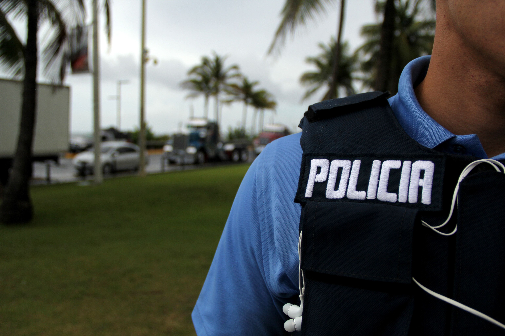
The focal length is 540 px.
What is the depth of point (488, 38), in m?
0.43
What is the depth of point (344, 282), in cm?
45.7
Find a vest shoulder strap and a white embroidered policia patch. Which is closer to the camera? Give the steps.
Vest shoulder strap: at (343, 105), depth ~ 53.4 cm
White embroidered policia patch: at (371, 180), depth ~ 48.4 cm
Depths: 48.4 < 53.4
Closer to the camera: white embroidered policia patch
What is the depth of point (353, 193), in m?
0.48
